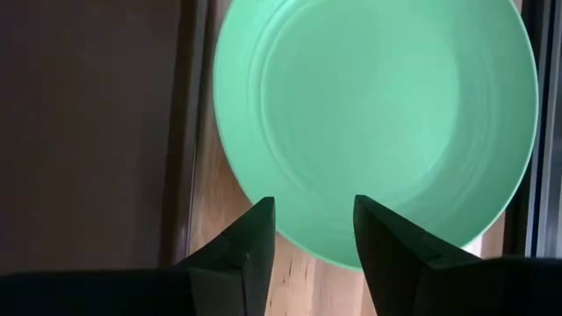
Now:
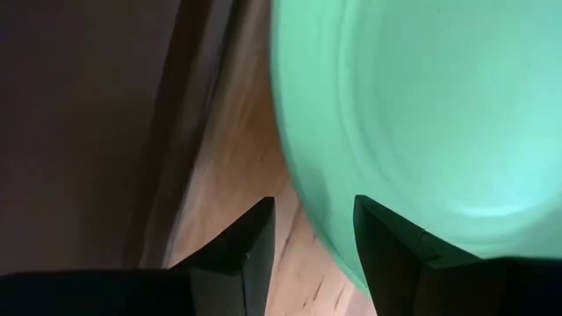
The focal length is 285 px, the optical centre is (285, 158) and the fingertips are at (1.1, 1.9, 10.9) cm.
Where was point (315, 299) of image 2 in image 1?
[290, 275]
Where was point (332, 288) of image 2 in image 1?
[299, 265]
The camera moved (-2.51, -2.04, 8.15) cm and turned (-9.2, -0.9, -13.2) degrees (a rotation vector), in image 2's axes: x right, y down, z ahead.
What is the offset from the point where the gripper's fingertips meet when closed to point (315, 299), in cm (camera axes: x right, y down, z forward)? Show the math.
In image 1: (290, 275)
Lens distortion: small
With the camera's turn undone = (290, 275) rotated by (9.2, 0.9, 13.2) degrees = (274, 223)
Parallax in y = 223 - 299 = -76 px
Pixels from centre = 223 - 158 = 65 px
Depth = (focal length × move down - pixels from centre × move ahead) / parallax = (285 × (-2.04) - 65 × 8.15) / (-76) = (-581.4 - 529.75) / (-76) = -1111.15 / (-76) = 14.6 cm
Right of the camera = (x - centre x) × depth / focal length = (315 - 285) × 14.6 / 285 = 1.5 cm
Down from the camera = (y - centre y) × depth / focal length = (299 - 158) × 14.6 / 285 = 7.2 cm
From the fingertips = (right, down, depth) - fingertips = (1.5, 7.2, 14.6) - (1.1, 1.9, 10.9) = (0.4, 5.3, 3.7) cm
Between the fingers? no
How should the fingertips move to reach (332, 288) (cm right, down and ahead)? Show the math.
In image 1: (299, 265)
Lens distortion: small
With the camera's turn undone = (299, 265) rotated by (9.2, 0.9, 13.2) degrees = (284, 217)
Parallax in y = 217 - 288 = -71 px
Pixels from centre = 217 - 158 = 59 px
Depth = (focal length × move down - pixels from centre × move ahead) / parallax = (285 × (-2.04) - 59 × 8.15) / (-71) = (-581.4 - 480.85) / (-71) = -1062.25 / (-71) = 15.0 cm
Right of the camera = (x - centre x) × depth / focal length = (332 - 285) × 15.0 / 285 = 2.5 cm
Down from the camera = (y - centre y) × depth / focal length = (288 - 158) × 15.0 / 285 = 6.8 cm
From the fingertips = (right, down, depth) - fingertips = (2.5, 6.8, 15.0) - (1.1, 1.9, 10.9) = (1.4, 4.9, 4.1) cm
Between the fingers? no
